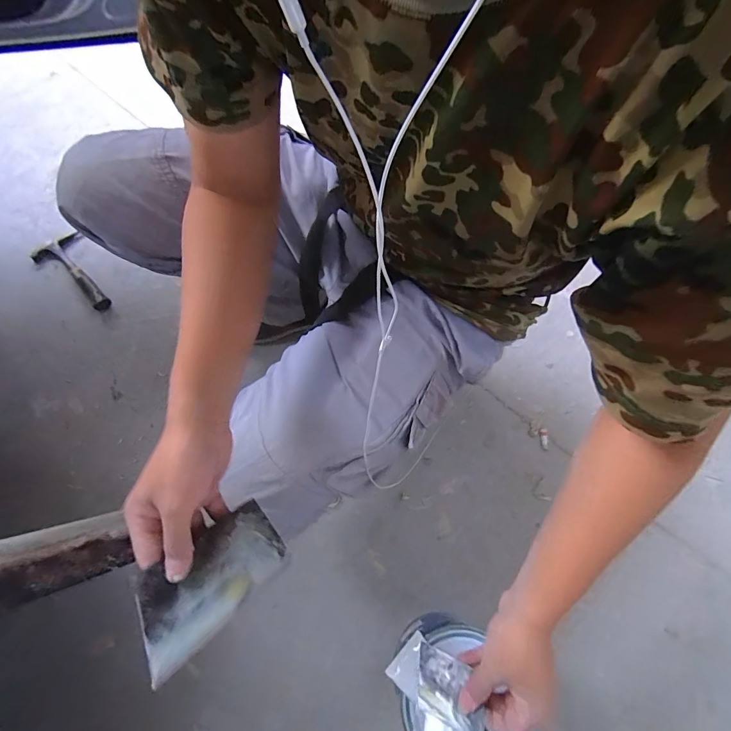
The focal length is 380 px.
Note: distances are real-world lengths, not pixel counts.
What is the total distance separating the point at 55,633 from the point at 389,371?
561 mm

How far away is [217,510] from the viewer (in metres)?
0.373

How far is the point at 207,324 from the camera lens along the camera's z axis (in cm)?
34.8

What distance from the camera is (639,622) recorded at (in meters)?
0.597

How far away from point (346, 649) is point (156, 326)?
2.368 feet

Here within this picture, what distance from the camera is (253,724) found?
0.569m

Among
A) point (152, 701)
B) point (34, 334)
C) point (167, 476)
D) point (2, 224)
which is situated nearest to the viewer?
point (167, 476)

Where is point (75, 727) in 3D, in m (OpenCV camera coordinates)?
(-0.384, 0.480, 0.509)

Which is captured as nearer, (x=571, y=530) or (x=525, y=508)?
(x=571, y=530)

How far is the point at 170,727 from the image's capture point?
22.13 inches

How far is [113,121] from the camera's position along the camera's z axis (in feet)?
3.821

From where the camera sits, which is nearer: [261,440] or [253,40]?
[253,40]

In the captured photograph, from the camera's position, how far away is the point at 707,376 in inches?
8.12

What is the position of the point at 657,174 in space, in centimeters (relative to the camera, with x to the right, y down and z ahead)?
(12.3, -8.1, 16.2)

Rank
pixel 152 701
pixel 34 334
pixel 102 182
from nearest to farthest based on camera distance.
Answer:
pixel 102 182
pixel 152 701
pixel 34 334

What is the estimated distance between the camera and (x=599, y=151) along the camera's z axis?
16.9 centimetres

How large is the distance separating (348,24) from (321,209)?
0.292 metres

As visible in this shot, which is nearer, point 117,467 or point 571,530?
point 571,530

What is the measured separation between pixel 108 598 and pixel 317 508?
14.41 inches

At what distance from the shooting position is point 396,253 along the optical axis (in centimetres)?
41.5

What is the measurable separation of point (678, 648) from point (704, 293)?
67.4cm

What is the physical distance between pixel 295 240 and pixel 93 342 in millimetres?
604

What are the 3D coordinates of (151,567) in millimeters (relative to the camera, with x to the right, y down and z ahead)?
(-174, 164, 312)
